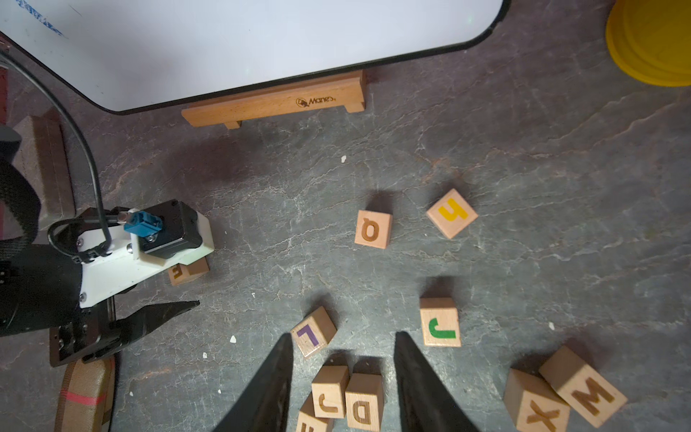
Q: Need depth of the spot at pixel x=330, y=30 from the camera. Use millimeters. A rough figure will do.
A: Roughly 186 millimeters.
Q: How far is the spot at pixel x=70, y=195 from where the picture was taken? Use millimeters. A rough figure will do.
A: The camera is 386 millimeters from the spot at pixel x=70, y=195.
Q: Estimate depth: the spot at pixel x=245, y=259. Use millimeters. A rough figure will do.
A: Estimated at 295 millimeters.
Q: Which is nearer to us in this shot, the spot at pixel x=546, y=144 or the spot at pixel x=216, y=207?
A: The spot at pixel x=546, y=144 is the nearer one.
